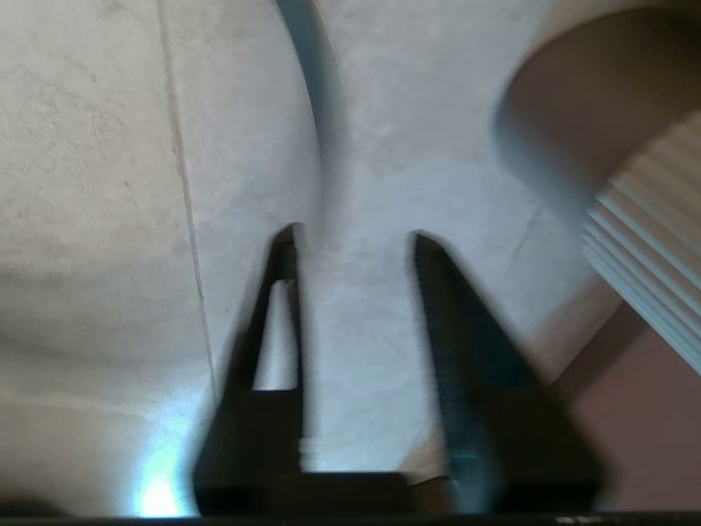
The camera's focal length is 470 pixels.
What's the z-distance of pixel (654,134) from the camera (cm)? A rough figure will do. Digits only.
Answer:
23
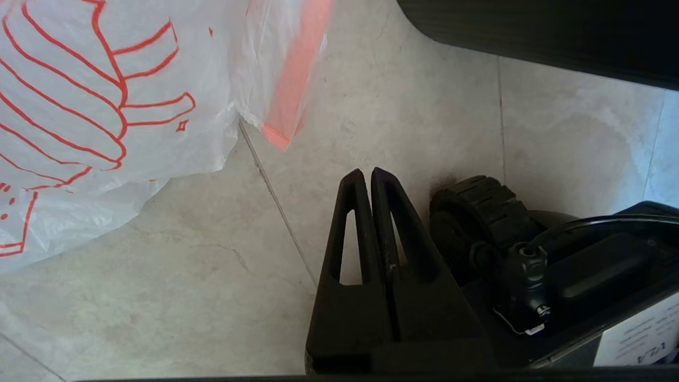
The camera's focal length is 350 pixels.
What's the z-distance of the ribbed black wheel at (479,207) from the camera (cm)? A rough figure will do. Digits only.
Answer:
36
